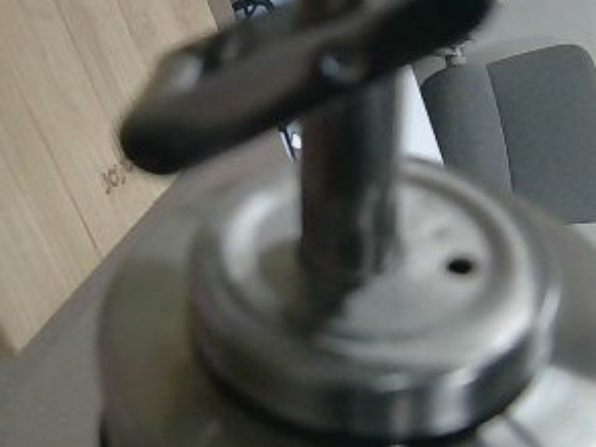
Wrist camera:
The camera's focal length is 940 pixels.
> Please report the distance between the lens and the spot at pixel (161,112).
roughly 13.2 centimetres
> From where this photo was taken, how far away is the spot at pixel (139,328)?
roughly 16.7 centimetres
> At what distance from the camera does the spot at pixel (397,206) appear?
roughly 15.5 centimetres
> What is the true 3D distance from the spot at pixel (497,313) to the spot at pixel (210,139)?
roughly 5.3 centimetres
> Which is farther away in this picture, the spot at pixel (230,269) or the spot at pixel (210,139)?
the spot at pixel (230,269)
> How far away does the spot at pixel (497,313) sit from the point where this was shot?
roughly 14.9 centimetres
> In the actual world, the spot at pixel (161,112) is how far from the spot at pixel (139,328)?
roughly 5.0 centimetres
